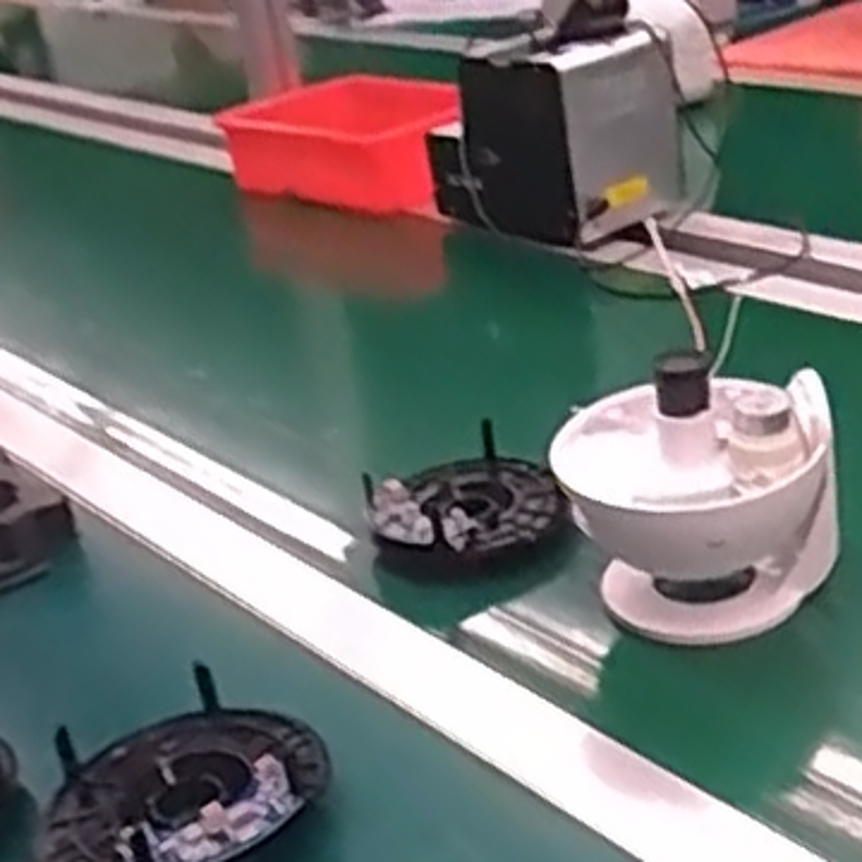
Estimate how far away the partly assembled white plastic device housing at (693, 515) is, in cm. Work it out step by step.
Endpoints: (693, 351), (693, 645)
Real span ≈ 13.0 cm
Apparent span = 645 − 351 = 294 px
Focal length ≈ 1430 px
Depth = focal length × real span / apparent span = 1430 × 13.0 / 294 = 63.2 cm
